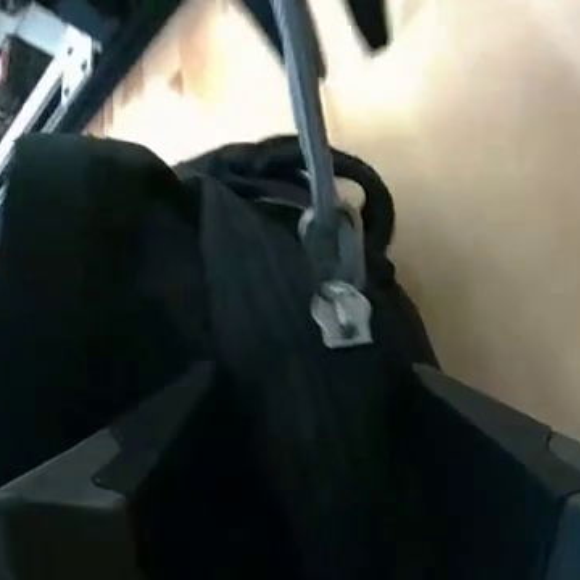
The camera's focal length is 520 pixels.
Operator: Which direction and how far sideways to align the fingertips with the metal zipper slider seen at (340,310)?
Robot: 0.3 centimetres right.
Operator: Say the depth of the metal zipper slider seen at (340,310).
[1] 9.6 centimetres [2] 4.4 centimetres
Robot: [1]
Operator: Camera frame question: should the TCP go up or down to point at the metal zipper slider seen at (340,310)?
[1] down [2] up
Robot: [2]
